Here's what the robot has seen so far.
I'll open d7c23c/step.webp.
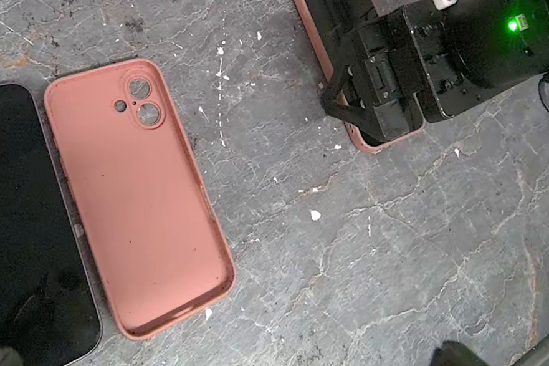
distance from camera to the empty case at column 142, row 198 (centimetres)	26
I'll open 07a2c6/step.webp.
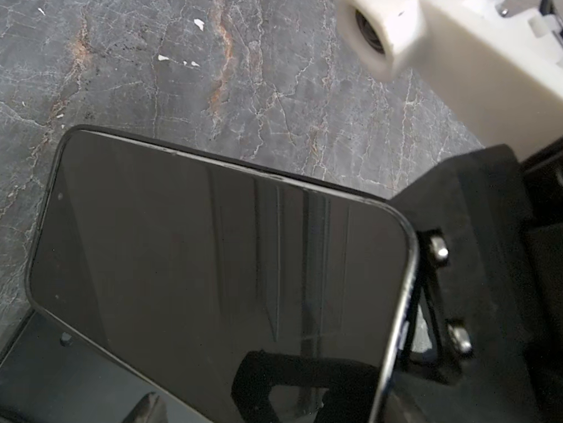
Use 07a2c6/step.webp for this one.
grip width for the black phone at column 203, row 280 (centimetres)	7
